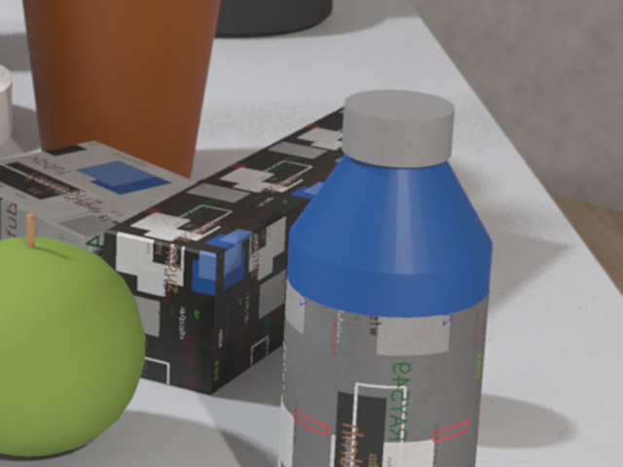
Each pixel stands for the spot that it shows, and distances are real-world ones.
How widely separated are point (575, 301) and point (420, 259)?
241 millimetres

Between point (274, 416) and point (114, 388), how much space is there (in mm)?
73

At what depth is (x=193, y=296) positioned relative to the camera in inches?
27.58

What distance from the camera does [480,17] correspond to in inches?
145.38

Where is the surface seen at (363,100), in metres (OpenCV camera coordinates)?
(0.014, -0.036, 0.590)

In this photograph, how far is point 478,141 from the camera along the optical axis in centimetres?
99.3

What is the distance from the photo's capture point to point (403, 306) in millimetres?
578

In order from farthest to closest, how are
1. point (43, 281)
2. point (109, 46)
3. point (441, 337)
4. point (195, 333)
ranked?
1. point (109, 46)
2. point (195, 333)
3. point (43, 281)
4. point (441, 337)

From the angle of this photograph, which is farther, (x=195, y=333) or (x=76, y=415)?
(x=195, y=333)

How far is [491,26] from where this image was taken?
3.684 m

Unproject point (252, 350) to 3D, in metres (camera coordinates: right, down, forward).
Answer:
(-0.020, 0.039, 0.730)

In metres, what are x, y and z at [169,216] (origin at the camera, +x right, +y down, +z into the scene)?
(-0.047, -0.006, 0.725)

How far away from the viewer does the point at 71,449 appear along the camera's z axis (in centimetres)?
66.6

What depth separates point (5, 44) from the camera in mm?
1116

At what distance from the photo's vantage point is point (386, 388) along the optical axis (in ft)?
1.921

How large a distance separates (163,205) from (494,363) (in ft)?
0.413

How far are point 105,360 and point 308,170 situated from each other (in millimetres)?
167

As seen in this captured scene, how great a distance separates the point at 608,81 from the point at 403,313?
3.033 meters

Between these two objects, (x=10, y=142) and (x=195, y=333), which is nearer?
(x=195, y=333)

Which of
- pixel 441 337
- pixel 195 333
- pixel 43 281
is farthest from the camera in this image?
pixel 195 333

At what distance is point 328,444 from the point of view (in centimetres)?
59.6

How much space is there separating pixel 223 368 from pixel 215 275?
3.6 centimetres
